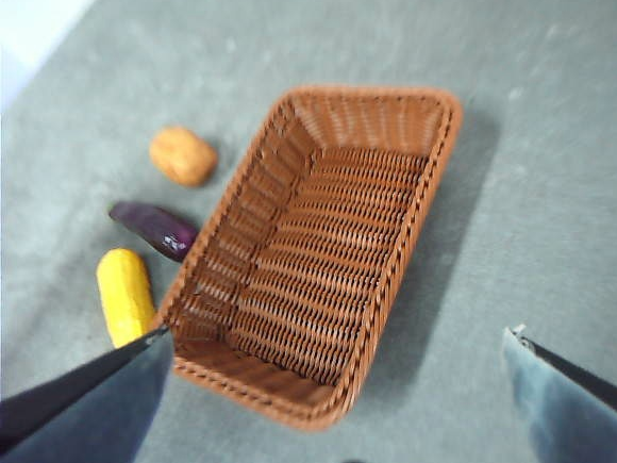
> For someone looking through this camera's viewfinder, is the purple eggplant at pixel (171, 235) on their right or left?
left
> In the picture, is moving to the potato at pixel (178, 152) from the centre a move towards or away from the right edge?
away from
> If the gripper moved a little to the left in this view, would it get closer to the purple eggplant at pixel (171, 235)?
yes
